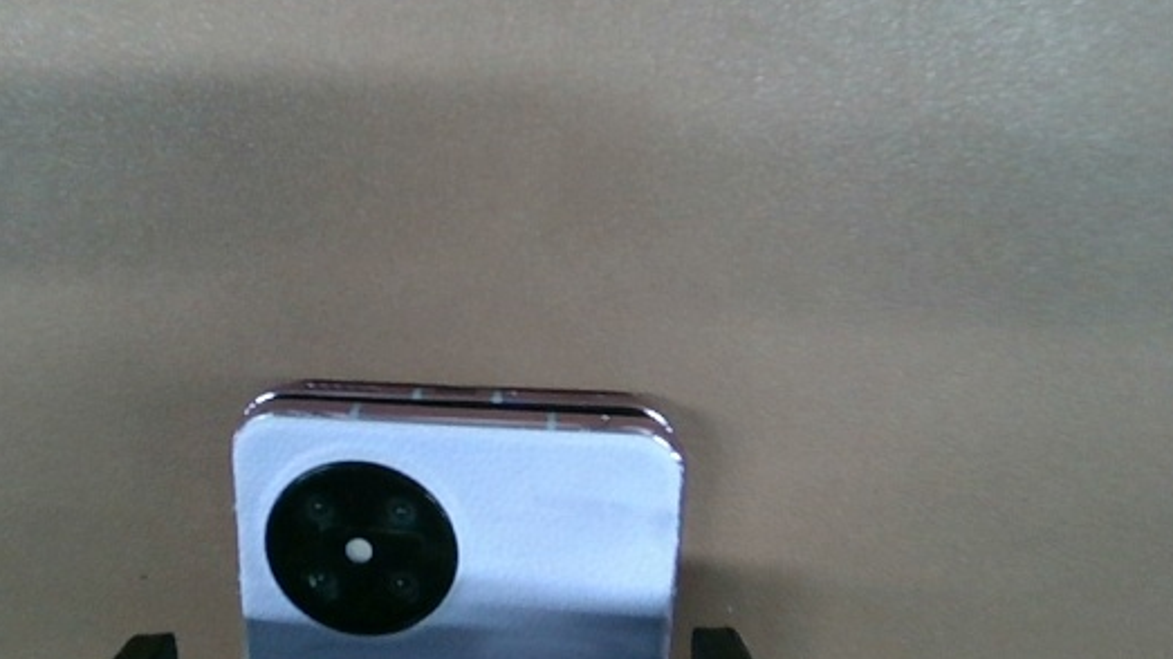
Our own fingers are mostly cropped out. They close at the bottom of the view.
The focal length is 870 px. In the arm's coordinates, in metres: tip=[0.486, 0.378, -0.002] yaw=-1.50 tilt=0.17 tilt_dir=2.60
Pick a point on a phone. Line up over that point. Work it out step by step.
Phone: pixel (463, 630)
Where the gripper would land: (437, 646)
Offset right in the picture ≈ 0.007 m
Offset up in the picture ≈ 0.011 m
Picture right, in the arm's axes = (cos(yaw), sin(yaw)) = (cos(-1.50), sin(-1.50)) = (0.071, -0.997)
Picture up, in the arm's axes = (-sin(yaw), cos(yaw)) = (0.997, 0.071)
Move = offset right × picture right + offset up × picture up = 0.007 × (0.071, -0.997) + 0.011 × (0.997, 0.071) = (0.011, -0.006) m
Goal = tip + move = (0.486, 0.378) + (0.011, -0.006) = (0.497, 0.372) m
Length of the move = √(0.011² + (-0.006)²) = 0.013 m
Lined up before moving (within 0.02 m)? 0.013 < 0.02, so yes
